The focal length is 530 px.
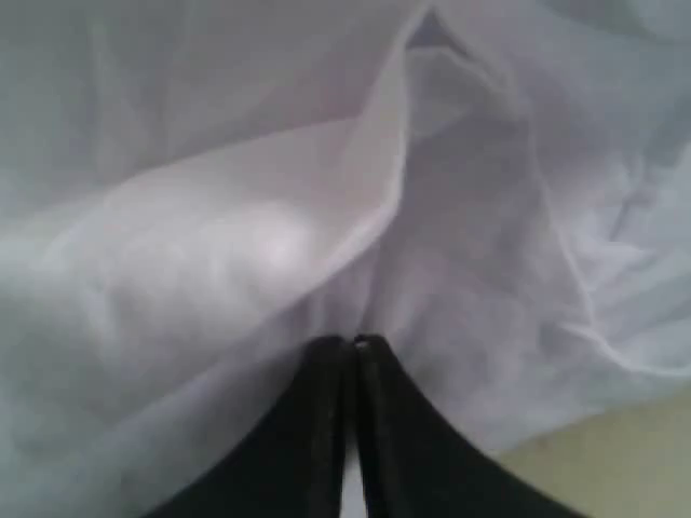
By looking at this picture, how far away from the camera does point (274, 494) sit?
62mm

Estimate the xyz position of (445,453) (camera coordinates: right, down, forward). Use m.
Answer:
(0.014, 0.029, 0.072)

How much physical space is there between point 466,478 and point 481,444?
7.5 centimetres

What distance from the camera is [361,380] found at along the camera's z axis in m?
0.101

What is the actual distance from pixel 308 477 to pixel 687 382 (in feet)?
0.364

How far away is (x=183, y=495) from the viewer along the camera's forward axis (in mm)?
63

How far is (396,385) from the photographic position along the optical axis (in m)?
0.092

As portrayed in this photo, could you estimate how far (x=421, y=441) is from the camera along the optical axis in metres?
0.075

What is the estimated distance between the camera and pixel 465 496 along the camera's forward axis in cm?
6.1

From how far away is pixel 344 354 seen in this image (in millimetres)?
113

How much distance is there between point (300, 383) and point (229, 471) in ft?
0.086

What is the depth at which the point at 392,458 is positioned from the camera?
71mm

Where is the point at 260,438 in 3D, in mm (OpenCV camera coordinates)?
(-12, 29, 77)

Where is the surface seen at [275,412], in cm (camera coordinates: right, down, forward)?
(-1.1, 2.8, 8.5)

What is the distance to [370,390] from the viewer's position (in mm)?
92
